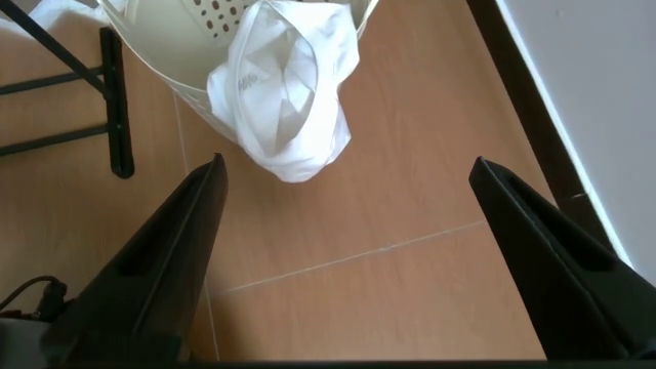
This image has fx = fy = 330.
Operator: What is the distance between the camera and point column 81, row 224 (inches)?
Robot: The depth is 29.0 inches.
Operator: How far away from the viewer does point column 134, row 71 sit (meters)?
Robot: The camera is 0.839 meters from point column 134, row 71.
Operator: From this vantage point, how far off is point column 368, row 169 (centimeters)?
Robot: 78.8 centimeters or so.
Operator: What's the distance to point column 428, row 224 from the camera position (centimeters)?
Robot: Point column 428, row 224 sits about 75.8 centimeters away.
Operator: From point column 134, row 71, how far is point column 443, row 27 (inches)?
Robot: About 32.4 inches.
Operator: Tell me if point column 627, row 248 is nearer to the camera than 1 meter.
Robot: Yes.
